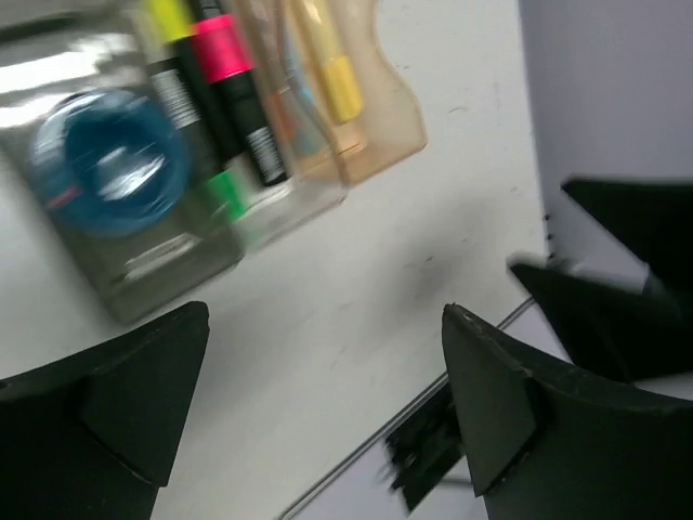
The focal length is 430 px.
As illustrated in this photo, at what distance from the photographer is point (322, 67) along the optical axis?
0.318 meters

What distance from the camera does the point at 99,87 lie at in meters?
0.238

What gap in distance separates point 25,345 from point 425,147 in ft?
1.115

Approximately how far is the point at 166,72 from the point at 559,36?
1.444 ft

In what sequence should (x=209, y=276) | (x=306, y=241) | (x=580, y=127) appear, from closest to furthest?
(x=209, y=276) < (x=306, y=241) < (x=580, y=127)

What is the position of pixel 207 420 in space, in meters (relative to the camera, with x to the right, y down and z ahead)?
(-0.098, 0.117, 0.315)

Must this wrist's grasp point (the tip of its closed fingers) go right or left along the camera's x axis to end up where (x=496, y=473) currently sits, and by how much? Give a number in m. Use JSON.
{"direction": "right", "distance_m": 0.042}

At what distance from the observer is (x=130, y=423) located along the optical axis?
3.85 inches

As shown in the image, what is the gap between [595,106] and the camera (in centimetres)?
48.4

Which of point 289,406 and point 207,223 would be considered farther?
point 289,406

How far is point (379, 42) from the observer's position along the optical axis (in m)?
0.346

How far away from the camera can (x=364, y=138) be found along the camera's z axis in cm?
35.3

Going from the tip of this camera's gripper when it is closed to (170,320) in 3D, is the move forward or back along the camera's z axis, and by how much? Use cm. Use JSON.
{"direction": "back", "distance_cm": 2.6}

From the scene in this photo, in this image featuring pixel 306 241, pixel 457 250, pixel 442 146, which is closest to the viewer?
pixel 306 241

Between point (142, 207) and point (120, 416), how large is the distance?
0.124m

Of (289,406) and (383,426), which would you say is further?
(383,426)

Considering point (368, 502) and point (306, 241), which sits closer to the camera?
point (306, 241)

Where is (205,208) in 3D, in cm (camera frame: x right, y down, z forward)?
(-8.7, -3.7, 27.9)

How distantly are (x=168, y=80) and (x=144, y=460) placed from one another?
0.707 feet

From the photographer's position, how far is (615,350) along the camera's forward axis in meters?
0.203

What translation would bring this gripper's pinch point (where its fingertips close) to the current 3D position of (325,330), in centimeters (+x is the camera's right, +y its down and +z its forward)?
(-0.6, 4.0, 21.5)

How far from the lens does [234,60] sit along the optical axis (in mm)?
248

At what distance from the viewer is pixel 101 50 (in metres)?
0.236

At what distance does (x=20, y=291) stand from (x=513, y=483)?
0.261 metres

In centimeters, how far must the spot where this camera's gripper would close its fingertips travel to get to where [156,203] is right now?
10.4

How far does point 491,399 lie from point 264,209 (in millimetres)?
241

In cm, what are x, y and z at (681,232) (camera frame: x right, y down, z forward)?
(19.6, -1.8, 23.9)
